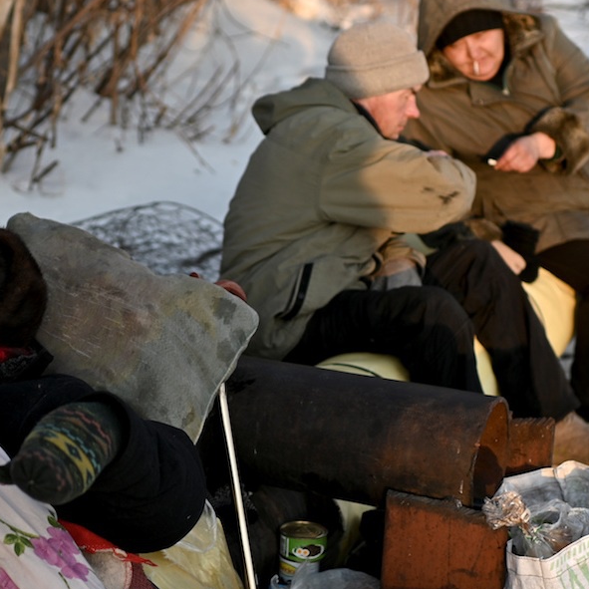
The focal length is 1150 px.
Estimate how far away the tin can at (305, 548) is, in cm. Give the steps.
Edge pixels: (289, 521), (289, 582)
Real size ≈ 14.2 cm
Apparent size = 582 - 521 = 61 px
Distance = focal length * real size / apparent size = 1150 * 14.2 / 61 = 267.7 cm
